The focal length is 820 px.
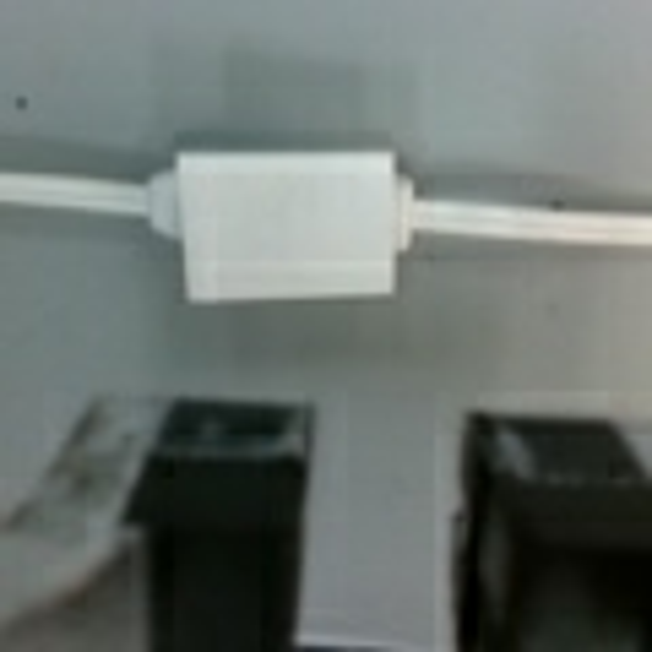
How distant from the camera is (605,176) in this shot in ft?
0.612

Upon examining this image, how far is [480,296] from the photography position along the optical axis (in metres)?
0.200

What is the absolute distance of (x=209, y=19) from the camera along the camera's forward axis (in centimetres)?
17.9

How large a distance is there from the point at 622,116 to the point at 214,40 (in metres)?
0.090

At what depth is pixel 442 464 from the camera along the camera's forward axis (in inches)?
8.57

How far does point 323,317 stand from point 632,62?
3.52 inches

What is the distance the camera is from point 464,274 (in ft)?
0.649

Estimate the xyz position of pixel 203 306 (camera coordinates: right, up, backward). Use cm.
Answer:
(-3.7, 1.1, -20.4)

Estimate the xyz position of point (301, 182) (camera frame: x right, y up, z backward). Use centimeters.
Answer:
(-1.0, 3.4, -16.6)

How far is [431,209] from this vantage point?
0.181m

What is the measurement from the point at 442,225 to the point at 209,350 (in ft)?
0.225

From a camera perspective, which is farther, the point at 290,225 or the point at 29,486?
the point at 29,486

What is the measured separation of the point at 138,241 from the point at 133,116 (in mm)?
29

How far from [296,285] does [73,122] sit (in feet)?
0.213

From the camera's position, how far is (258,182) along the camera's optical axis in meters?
0.167

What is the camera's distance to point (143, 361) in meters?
0.211

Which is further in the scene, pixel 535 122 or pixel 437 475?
pixel 437 475

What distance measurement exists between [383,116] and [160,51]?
0.050 m

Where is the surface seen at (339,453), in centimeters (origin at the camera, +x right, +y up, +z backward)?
(-0.4, -2.7, -21.8)

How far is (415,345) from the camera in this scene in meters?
0.205

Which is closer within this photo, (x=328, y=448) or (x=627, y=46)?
(x=627, y=46)
